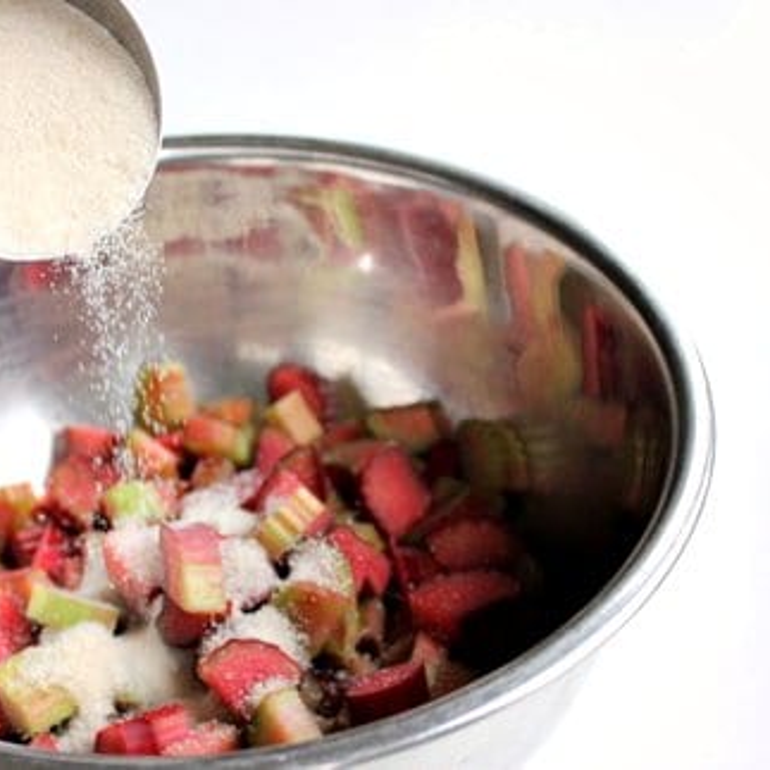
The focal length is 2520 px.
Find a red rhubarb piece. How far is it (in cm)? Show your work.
Pixel: (456, 599)
Edges: (413, 616), (513, 578)
Size in the image = √((513 − 413)² + (616 − 578)²) = 107 px
Real size ≈ 2.6 cm
Distance = focal length × real size ÷ size in the image = 2520 × 2.6 ÷ 107 = 61.2 cm
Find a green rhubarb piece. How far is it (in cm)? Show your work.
Pixel: (67, 609)
Edges: (29, 601), (118, 618)
Size in the image = √((118 − 29)² + (618 − 601)²) = 91 px
Real size ≈ 2.2 cm
Distance = focal length × real size ÷ size in the image = 2520 × 2.2 ÷ 91 = 60.9 cm
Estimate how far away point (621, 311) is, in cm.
59.8
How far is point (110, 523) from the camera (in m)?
0.65
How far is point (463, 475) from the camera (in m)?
0.66
